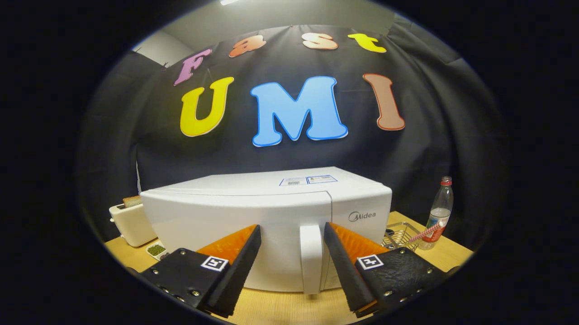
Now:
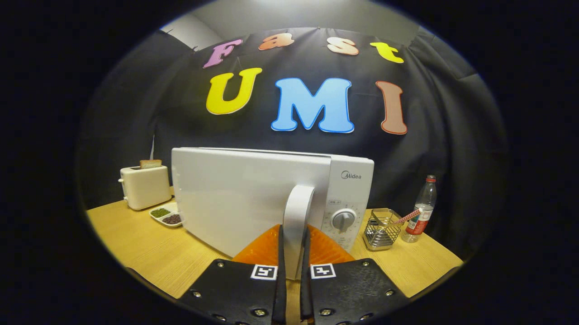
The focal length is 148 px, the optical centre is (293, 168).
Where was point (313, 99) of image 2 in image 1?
[295, 104]
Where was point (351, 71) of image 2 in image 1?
[334, 67]
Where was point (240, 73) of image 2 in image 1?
[211, 86]
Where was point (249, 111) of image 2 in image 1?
[226, 128]
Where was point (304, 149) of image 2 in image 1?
[295, 163]
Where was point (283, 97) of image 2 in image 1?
[262, 107]
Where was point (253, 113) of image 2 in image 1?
[231, 130]
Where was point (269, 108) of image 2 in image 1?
[248, 121]
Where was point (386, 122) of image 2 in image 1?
[381, 118]
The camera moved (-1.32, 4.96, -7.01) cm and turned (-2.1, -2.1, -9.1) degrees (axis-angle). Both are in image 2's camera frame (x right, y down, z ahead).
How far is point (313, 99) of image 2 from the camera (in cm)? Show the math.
Same point in image 1: (295, 104)
Lens distortion: too large to triangulate
Depth ≈ 52.4 cm
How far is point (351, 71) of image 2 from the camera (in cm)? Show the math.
Same point in image 1: (334, 67)
Lens distortion: too large to triangulate
Depth ≈ 49.3 cm
